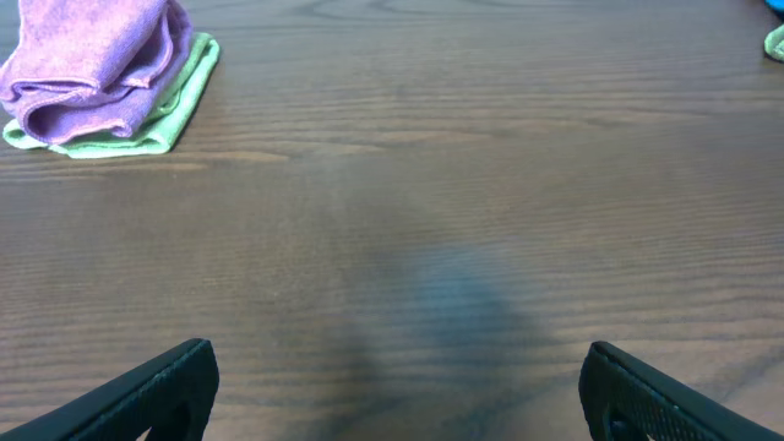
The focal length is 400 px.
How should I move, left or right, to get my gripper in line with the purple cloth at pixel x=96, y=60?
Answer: left
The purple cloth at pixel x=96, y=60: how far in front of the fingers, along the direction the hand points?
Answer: 0.208 meters
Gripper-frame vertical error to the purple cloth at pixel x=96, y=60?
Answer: up 0.053 meters
